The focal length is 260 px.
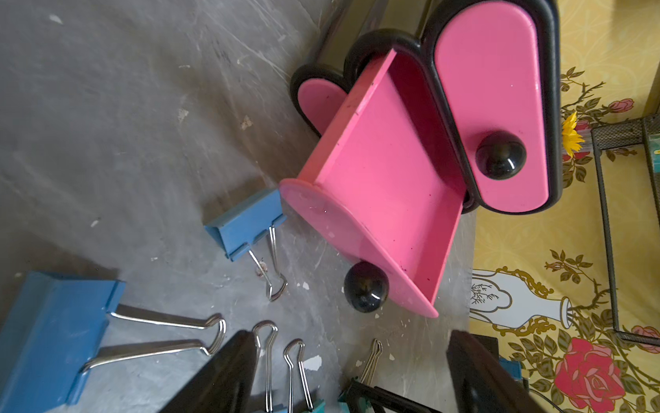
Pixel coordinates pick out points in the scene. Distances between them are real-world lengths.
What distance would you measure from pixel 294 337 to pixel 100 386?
0.126 m

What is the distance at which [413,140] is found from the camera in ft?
0.747

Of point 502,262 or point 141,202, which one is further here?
point 502,262

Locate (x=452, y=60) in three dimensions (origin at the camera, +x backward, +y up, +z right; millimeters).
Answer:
(-146, 80, 72)

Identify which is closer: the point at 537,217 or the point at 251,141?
the point at 251,141

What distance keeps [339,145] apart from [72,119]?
128 millimetres

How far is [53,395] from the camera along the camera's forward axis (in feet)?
0.402

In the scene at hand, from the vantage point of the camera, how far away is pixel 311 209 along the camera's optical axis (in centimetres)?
14.4

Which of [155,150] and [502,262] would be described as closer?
[155,150]

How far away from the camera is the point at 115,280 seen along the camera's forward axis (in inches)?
5.48

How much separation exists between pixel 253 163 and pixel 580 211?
0.821 metres

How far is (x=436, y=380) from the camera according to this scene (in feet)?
1.558

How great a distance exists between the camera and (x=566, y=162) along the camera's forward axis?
687 mm

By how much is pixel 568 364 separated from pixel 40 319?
825 millimetres

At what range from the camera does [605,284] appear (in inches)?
21.96

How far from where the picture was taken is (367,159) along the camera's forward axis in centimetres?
19.2

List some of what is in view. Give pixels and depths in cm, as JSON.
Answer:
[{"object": "bigger blue clip", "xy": [46, 335], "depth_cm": 11.4}, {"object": "small blue clip", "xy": [246, 225], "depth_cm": 18.1}]

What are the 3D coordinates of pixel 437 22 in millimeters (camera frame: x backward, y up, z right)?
(-136, 93, 58)
